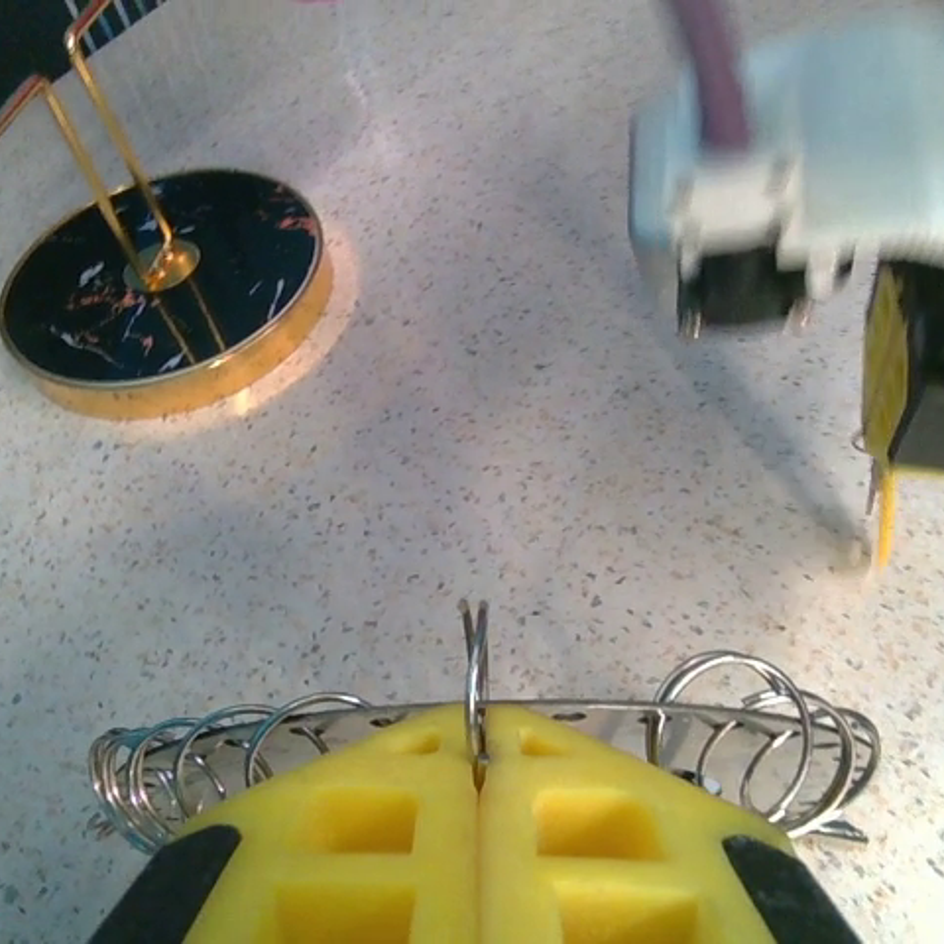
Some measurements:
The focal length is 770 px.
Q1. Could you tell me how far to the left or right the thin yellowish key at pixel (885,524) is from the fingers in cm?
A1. Right 13.4 cm.

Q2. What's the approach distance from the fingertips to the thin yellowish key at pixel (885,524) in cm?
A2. 15.1 cm.

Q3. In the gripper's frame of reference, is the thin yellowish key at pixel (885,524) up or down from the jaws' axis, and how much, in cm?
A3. Down 5.7 cm.

